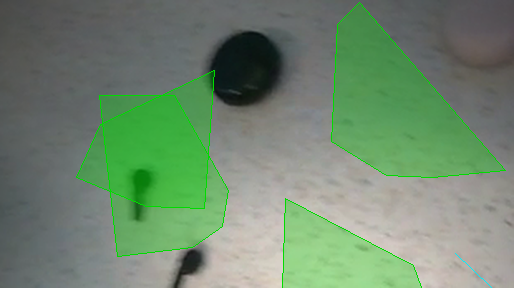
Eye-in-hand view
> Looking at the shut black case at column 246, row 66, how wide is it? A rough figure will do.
Approximately 5 cm.
